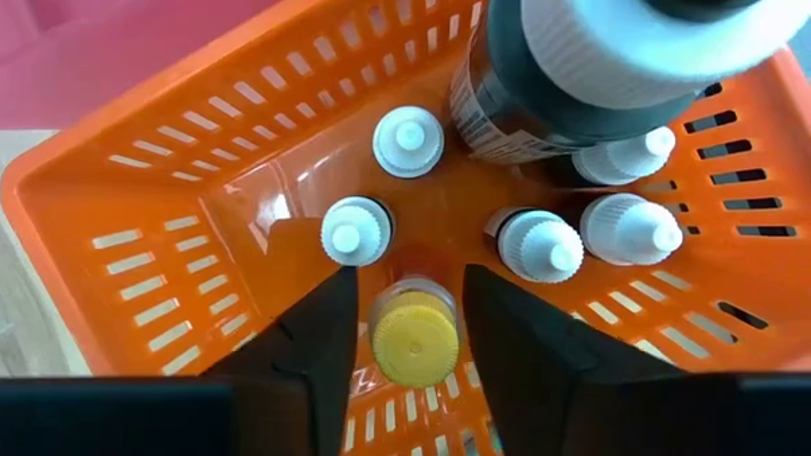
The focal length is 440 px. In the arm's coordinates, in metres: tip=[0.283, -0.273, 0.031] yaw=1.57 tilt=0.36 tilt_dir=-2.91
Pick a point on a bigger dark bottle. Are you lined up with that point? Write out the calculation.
Bigger dark bottle: pixel (583, 55)
Where the gripper would land: (421, 288)
Offset right in the image ≈ 0.018 m
Offset up in the image ≈ 0.037 m
Image right, in the arm's axes = (cos(yaw), sin(yaw)) = (cos(1.57), sin(1.57)) = (0.001, 1.000)
Image up, in the arm's axes = (-sin(yaw), cos(yaw)) = (-1.000, 0.001)
Move = offset right · image right + offset up · image up = 0.018 · (0.001, 1.000) + 0.037 · (-1.000, 0.001) = (-0.037, 0.018) m
Goal = tip + move = (0.283, -0.273) + (-0.037, 0.018) = (0.246, -0.255) m
Distance to move = √((-0.037)² + 0.018²) = 0.041 m
Lined up (within 0.02 m)? 0.041 ≥ 0.02, so no
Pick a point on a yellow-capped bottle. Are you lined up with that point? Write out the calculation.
Yellow-capped bottle: pixel (413, 345)
Where the gripper would land: (421, 288)
Offset right in the image ≈ -0.001 m
Offset up in the image ≈ -0.005 m
Image right, in the arm's axes = (cos(yaw), sin(yaw)) = (cos(1.57), sin(1.57)) = (0.001, 1.000)
Image up, in the arm's axes = (-sin(yaw), cos(yaw)) = (-1.000, 0.001)
Move = offset right · image right + offset up · image up = -0.001 · (0.001, 1.000) + (-0.005) · (-1.000, 0.001) = (0.005, -0.001) m
Goal = tip + move = (0.283, -0.273) + (0.005, -0.001) = (0.288, -0.274) m
Distance to move = √(0.005² + (-0.001)²) = 0.005 m
Lined up (within 0.02 m)? 0.005 < 0.02, so yes
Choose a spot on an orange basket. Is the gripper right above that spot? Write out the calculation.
Orange basket: pixel (152, 176)
Where the gripper would land: (421, 288)
Offset right in the image ≈ -0.074 m
Offset up in the image ≈ 0.028 m
Image right, in the arm's axes = (cos(yaw), sin(yaw)) = (cos(1.57), sin(1.57)) = (0.001, 1.000)
Image up, in the arm's axes = (-sin(yaw), cos(yaw)) = (-1.000, 0.001)
Move = offset right · image right + offset up · image up = -0.074 · (0.001, 1.000) + 0.028 · (-1.000, 0.001) = (-0.028, -0.074) m
Goal = tip + move = (0.283, -0.273) + (-0.028, -0.074) = (0.255, -0.347) m
Distance to move = √((-0.028)² + (-0.074)²) = 0.079 m
Lined up (within 0.02 m)? 0.079 ≥ 0.02, so no
